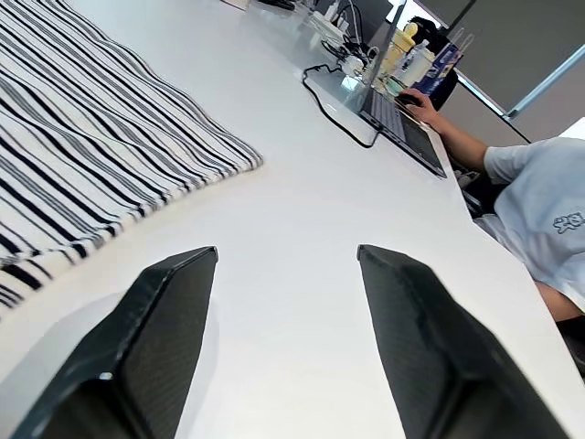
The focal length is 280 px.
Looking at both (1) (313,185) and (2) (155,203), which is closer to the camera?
(2) (155,203)

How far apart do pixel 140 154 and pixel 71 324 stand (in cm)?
12.5

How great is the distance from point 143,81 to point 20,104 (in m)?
0.108

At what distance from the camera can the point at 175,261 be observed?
3.15 inches

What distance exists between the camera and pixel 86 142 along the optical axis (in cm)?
17.9

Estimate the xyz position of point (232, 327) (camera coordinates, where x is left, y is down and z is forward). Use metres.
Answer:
(0.033, 0.053, 0.158)

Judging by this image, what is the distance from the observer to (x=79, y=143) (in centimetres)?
17.6

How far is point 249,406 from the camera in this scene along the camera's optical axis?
138 millimetres

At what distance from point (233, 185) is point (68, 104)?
12.3 centimetres

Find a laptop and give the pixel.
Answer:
(401,129)

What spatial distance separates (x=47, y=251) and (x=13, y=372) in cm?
5.3

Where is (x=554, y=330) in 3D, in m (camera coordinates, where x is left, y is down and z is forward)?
(-0.419, 0.151, 0.436)

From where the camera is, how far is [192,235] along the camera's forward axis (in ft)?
0.595

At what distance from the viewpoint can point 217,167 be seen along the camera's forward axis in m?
0.234

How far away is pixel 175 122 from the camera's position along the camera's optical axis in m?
0.242

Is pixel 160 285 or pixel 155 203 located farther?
pixel 155 203

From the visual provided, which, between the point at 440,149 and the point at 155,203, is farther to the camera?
the point at 440,149

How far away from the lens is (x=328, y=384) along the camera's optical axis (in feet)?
0.556
